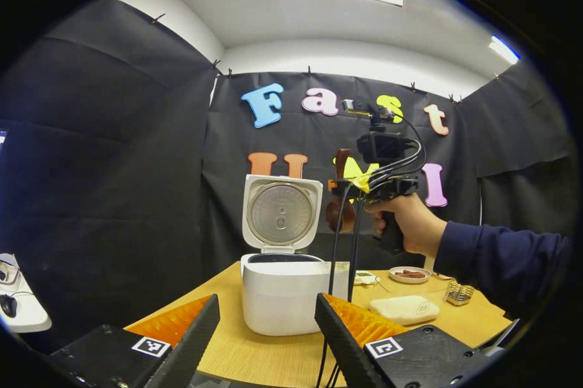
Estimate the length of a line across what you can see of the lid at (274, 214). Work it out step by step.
Actual size ≈ 21.9 cm
Endpoints: (243, 212), (318, 217)
Size in the image = √((318 − 243)² + (217 − 212)²) = 75 px
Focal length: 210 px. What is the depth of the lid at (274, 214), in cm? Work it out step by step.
Distance = focal length × actual size / size in the image = 210 × 21.9 / 75 = 61.3 cm
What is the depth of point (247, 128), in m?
1.060
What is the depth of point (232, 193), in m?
1.030
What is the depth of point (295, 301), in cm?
30.9
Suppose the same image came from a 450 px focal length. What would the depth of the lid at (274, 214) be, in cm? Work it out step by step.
Distance = focal length × actual size / size in the image = 450 × 21.9 / 75 = 131.4 cm
